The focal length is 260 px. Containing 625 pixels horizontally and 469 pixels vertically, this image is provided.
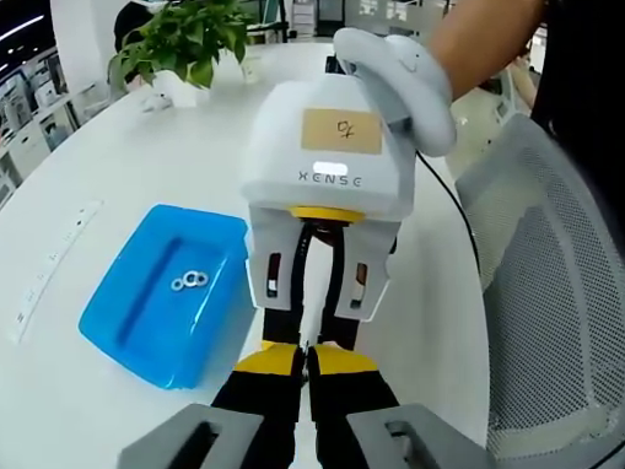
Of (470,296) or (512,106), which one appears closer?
(470,296)

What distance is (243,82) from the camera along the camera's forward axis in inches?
27.81

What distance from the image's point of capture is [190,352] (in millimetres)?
170

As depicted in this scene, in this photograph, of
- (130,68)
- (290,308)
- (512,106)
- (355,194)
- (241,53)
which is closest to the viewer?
(355,194)

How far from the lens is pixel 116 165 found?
41.7 centimetres

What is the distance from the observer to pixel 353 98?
7.8 centimetres

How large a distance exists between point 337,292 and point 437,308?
0.485 feet

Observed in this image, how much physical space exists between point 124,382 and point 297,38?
6677 millimetres

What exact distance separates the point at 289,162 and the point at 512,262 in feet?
1.047

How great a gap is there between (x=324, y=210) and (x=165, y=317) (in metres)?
0.223

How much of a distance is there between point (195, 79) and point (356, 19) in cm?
615.8

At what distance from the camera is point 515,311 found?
0.723ft

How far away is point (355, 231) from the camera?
0.139 metres

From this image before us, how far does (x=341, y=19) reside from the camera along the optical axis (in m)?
4.460

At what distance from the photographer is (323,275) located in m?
0.263

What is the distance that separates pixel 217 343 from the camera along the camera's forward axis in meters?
0.212

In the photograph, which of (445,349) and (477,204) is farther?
(477,204)

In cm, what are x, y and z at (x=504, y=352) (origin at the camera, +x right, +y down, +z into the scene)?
(21.3, 13.2, 20.7)

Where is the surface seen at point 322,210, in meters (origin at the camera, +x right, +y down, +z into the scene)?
(0.003, -0.008, 0.085)

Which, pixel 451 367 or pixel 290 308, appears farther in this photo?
pixel 451 367

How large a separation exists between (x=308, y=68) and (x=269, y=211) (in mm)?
917

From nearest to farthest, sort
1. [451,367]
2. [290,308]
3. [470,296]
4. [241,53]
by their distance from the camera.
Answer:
1. [290,308]
2. [451,367]
3. [470,296]
4. [241,53]

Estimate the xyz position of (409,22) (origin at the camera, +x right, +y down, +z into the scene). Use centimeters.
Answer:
(223.3, -472.2, 408.1)
